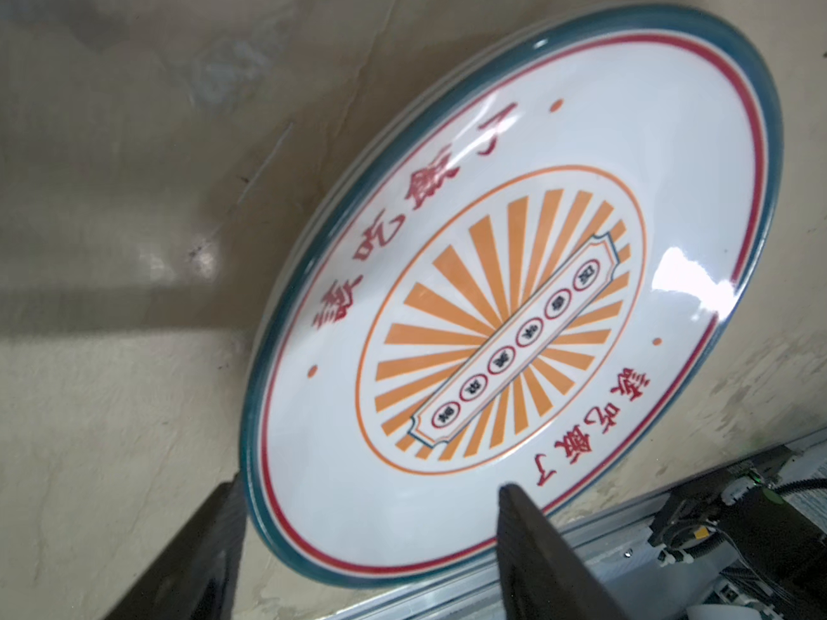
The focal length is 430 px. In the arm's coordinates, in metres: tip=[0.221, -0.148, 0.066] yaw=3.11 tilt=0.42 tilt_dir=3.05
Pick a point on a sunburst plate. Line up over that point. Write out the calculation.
Sunburst plate: at (509, 293)
Going straight down, the gripper lands at: (331, 409)
Error right in the image ≈ 0.063 m
Error up in the image ≈ 0.017 m
Image right, in the arm's axes = (cos(yaw), sin(yaw)) = (cos(3.11), sin(3.11)) = (-1.000, 0.032)
Image up, in the arm's axes = (-sin(yaw), cos(yaw)) = (-0.032, -1.000)
Move = error right * image right + error up * image up = 0.063 * (-1.000, 0.032) + 0.017 * (-0.032, -1.000) = (-0.064, -0.015) m
Goal = tip + move = (0.221, -0.148) + (-0.064, -0.015) = (0.157, -0.163) m
Length of the move = sqrt((-0.064)^2 + (-0.015)^2) = 0.066 m
Lined up to begin with (within 0.02 m)? 0.066 >= 0.02, so no
